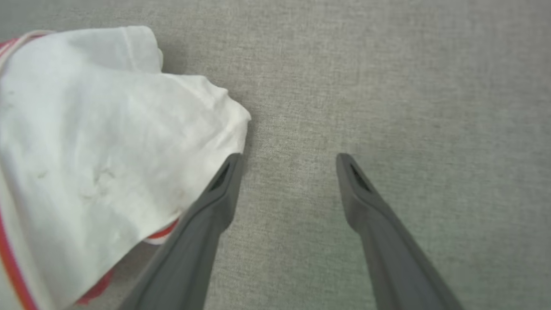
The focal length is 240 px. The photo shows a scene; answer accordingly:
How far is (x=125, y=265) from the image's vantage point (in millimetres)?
149

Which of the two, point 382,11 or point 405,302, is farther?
point 382,11

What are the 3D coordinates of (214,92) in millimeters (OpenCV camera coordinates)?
(-32, -33, 123)

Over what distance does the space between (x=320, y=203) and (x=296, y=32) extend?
0.357 ft

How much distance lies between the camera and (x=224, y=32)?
15.7 cm

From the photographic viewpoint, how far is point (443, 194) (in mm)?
120

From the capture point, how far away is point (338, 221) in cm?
12.7

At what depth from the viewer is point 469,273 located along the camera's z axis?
0.11m

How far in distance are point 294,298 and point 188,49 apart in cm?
17.0

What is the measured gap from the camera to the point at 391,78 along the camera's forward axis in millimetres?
132

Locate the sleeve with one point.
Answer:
[90,144]

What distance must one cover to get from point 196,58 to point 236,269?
13.6cm

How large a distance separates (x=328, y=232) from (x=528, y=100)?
136mm

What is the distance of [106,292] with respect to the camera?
0.15 m

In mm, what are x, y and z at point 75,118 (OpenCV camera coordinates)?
(-75, -14, 87)

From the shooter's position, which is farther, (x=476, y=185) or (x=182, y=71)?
(x=182, y=71)

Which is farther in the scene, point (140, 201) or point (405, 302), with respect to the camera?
point (140, 201)

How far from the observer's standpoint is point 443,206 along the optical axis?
0.391 feet
